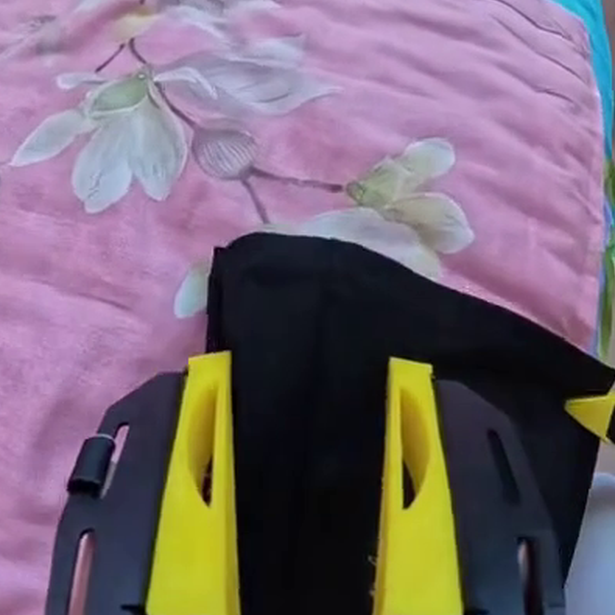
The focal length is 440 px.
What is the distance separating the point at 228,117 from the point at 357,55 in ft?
0.302

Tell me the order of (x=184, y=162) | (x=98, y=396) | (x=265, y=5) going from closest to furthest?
(x=98, y=396) → (x=184, y=162) → (x=265, y=5)

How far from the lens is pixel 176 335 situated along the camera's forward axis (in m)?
0.184

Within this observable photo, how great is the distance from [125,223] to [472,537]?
0.622ft

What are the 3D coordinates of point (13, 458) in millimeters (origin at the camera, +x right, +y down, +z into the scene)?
(-128, 62, 157)

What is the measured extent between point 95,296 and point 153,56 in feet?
0.489

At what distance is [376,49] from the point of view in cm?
24.7

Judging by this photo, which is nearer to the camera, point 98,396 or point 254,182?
point 98,396

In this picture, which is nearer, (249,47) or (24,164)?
(24,164)

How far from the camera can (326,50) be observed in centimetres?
24.1

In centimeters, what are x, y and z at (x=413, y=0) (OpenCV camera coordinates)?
(7.4, -22.3, 27.0)

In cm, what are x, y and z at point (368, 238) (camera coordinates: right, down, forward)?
(2.9, -3.3, 20.7)

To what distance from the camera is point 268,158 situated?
21.4 centimetres

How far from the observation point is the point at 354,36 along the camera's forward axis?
0.814ft

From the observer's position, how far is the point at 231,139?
0.704 ft

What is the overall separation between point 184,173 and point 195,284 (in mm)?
58

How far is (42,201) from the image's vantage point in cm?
19.3

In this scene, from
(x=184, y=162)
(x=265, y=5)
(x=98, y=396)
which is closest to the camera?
(x=98, y=396)

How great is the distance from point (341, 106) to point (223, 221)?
95 millimetres

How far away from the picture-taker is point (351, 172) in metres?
0.218

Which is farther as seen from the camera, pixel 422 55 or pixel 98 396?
pixel 422 55

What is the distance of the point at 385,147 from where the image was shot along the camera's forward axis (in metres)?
0.225

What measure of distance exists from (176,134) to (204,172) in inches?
1.12
